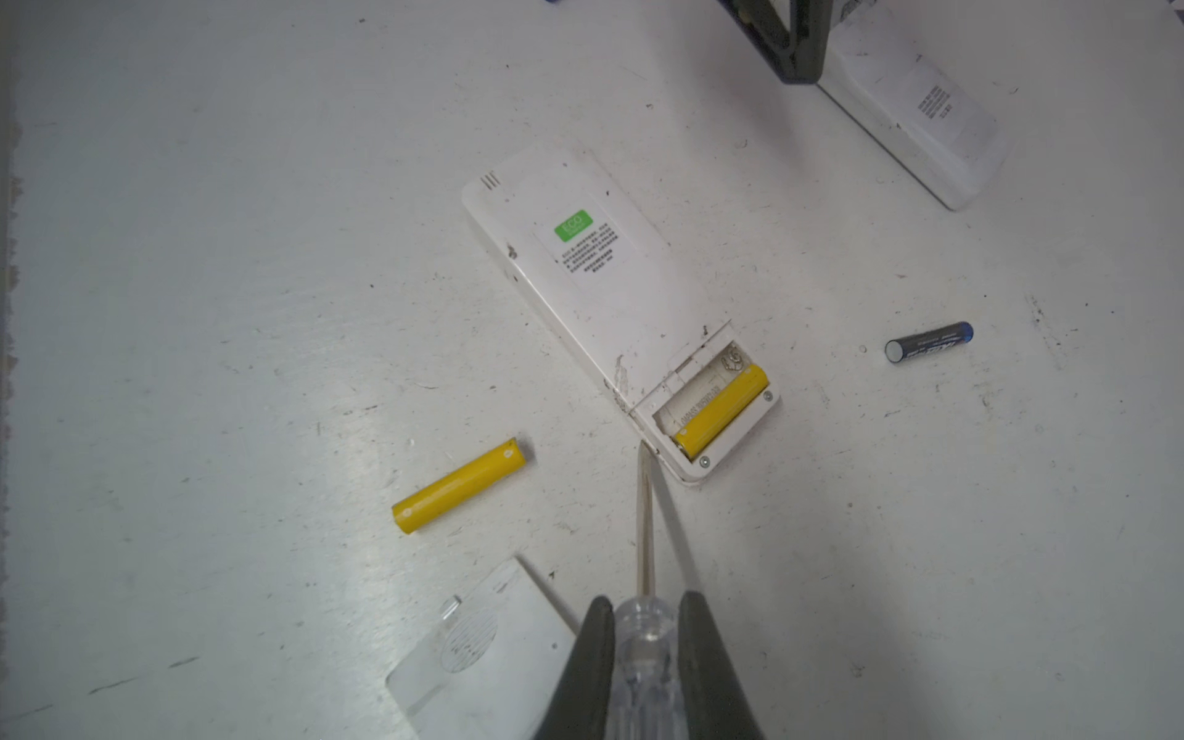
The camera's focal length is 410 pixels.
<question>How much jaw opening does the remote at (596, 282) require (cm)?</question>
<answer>5.7 cm</answer>
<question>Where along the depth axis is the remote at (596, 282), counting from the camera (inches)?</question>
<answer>6.3 in</answer>
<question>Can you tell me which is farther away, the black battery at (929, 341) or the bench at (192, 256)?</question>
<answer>The black battery</answer>
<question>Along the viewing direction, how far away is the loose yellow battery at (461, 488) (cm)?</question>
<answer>13.7 cm</answer>
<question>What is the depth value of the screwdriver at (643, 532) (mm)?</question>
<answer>142 mm</answer>
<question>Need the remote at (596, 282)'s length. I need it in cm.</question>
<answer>13.9 cm</answer>
